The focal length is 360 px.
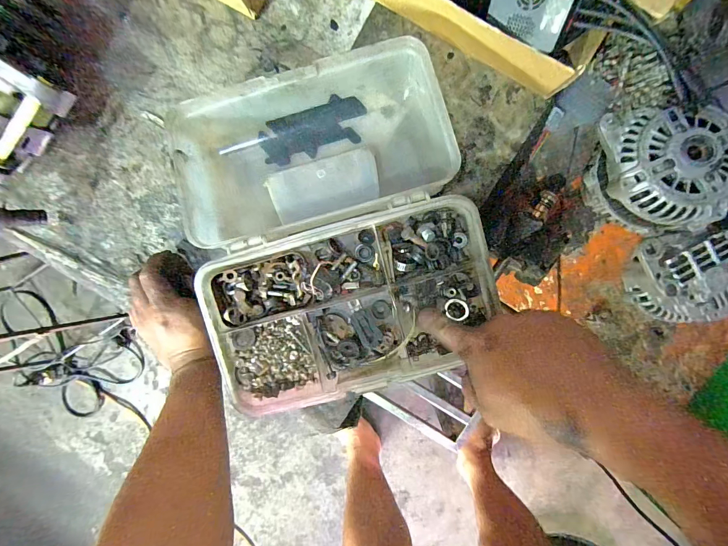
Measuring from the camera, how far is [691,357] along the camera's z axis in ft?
1.754

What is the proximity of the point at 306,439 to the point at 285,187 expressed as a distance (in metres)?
0.868

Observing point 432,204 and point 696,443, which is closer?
point 432,204

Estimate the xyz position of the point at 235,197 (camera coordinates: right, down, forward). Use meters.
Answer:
(-0.157, -0.093, 0.440)

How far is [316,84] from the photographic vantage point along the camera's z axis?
1.278 ft

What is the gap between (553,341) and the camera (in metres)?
0.264

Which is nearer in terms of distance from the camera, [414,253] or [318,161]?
[414,253]

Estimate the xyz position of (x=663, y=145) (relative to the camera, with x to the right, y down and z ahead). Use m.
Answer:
(0.321, -0.137, 0.382)

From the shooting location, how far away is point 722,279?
0.454 meters

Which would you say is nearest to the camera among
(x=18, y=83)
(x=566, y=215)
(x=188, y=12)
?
(x=18, y=83)

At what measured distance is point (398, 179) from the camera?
42.6 cm

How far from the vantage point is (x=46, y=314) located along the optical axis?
1.083m

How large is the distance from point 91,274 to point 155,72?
267mm

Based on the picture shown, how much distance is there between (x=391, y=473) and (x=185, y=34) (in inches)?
43.74

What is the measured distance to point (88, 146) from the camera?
0.446 m

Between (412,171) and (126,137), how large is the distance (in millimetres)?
358

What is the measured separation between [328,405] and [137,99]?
1.499 feet

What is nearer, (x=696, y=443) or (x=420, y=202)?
(x=420, y=202)

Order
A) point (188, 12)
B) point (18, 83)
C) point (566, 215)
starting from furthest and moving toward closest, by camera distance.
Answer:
1. point (566, 215)
2. point (188, 12)
3. point (18, 83)

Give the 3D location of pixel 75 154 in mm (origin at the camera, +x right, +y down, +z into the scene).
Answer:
(-361, -148, 449)

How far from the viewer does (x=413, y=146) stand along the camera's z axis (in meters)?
0.426

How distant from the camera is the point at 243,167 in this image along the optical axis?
442 millimetres

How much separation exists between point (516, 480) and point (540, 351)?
1037mm
